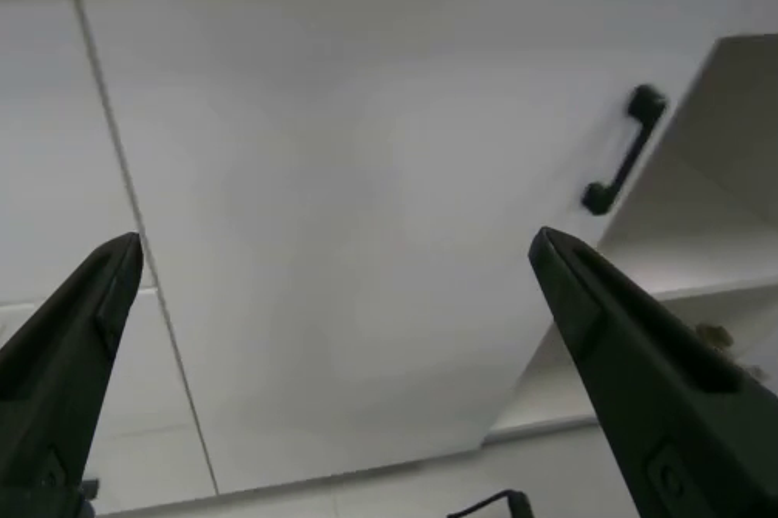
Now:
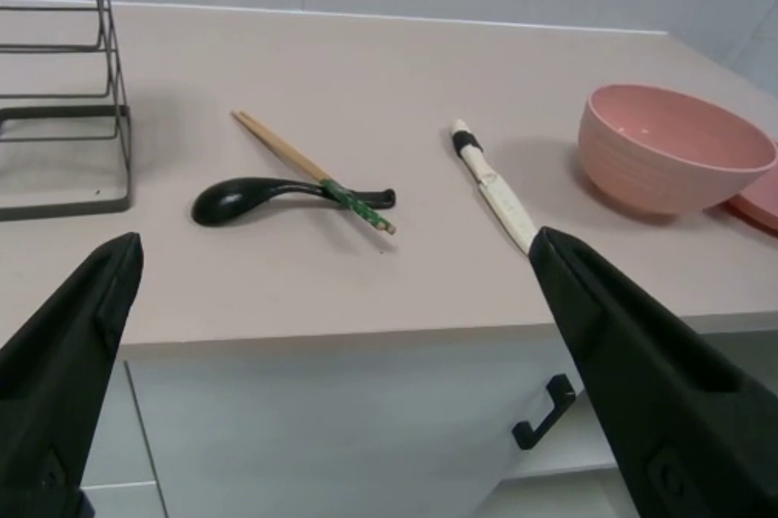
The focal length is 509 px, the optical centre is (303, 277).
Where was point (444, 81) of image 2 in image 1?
out of view
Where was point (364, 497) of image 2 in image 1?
[405, 318]
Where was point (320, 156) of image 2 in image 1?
out of view
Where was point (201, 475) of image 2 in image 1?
[209, 262]
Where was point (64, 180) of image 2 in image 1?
out of view
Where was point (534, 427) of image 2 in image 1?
[608, 183]
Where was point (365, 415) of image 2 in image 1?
[400, 141]
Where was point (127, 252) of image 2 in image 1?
on the gripper
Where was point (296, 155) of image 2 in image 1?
out of view
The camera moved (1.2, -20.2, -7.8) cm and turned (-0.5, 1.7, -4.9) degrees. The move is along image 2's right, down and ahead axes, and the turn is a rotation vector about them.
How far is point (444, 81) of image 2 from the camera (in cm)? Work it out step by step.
Match in image 1: out of view, so can't triangulate
Depth ≈ 62.7 cm
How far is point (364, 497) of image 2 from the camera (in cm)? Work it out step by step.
Match in image 1: (405, 318)
Lens distortion: small
Without the rotation = (405, 318) rotated by (0.5, -1.7, 4.9) degrees = (386, 321)
Parallax in y = 321 - 497 = -176 px
Pixels from centre = 321 - 277 = 44 px
Depth = (focal length · move down - pixels from centre · move ahead) / parallax = (509 · (-20.2) - 44 · (-7.8)) / (-176) = (-10281.8 - (-343.2)) / (-176) = -9938.6 / (-176) = 56.5 cm
